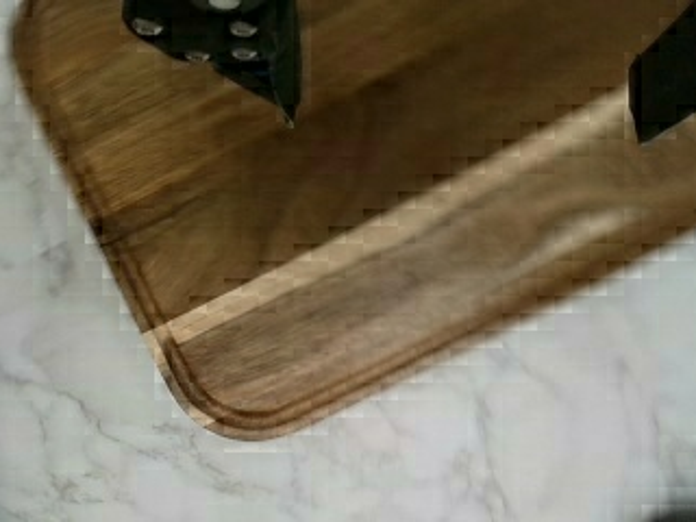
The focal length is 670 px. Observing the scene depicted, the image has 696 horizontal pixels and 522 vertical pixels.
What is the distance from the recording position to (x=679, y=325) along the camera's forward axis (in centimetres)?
39.9

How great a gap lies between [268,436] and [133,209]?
154 millimetres

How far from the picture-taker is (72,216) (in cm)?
40.4

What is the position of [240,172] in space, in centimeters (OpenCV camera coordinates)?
(-6.3, -5.2, 39.1)

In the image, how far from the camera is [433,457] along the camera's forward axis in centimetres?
39.5

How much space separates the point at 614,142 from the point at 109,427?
13.36 inches

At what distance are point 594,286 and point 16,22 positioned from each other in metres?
0.380

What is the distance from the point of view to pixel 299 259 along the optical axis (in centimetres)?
38.8

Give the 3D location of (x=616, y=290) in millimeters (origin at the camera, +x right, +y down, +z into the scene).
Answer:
(157, 17, 398)

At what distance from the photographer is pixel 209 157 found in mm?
392

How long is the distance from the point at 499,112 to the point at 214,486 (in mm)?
275

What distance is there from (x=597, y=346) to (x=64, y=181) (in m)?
0.333

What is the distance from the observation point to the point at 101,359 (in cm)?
40.1

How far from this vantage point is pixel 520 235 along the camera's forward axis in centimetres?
38.9

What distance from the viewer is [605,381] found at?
0.397 metres

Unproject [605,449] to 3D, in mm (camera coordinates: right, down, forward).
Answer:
(149, 109, 396)

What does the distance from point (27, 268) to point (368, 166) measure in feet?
0.709

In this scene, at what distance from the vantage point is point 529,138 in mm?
390
